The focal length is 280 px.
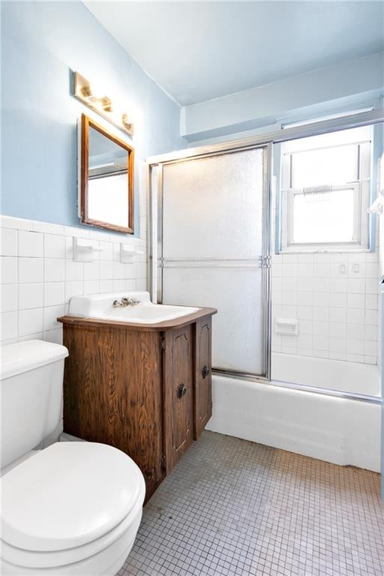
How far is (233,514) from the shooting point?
1.25 meters

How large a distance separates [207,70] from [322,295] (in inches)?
78.2

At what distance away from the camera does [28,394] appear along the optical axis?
1034mm

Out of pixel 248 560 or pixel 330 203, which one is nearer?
pixel 248 560

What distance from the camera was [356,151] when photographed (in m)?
2.31

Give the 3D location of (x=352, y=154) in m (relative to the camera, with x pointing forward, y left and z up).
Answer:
(2.33, -1.33, 1.10)

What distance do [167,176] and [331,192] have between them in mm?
1402

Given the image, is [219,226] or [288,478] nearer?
[288,478]

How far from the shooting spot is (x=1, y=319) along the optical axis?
1.17 m

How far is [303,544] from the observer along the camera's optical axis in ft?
3.64

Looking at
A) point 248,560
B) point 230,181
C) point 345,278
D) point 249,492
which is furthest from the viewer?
point 345,278

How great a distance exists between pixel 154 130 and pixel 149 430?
214cm

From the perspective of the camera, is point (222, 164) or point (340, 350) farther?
point (340, 350)

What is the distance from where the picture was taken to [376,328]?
2.18m

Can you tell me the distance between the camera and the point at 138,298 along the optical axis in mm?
1863

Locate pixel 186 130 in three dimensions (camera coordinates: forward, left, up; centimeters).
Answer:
(261, 5, 147)

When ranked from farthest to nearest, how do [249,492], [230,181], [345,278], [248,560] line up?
[345,278] > [230,181] > [249,492] > [248,560]

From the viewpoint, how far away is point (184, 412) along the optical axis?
1398 mm

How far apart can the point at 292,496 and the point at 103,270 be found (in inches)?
61.2

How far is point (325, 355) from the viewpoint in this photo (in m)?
2.35

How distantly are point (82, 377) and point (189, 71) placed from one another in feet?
7.50

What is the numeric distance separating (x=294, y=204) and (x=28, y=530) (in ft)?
8.69

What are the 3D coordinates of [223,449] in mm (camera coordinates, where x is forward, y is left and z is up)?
(1701, -193, -979)
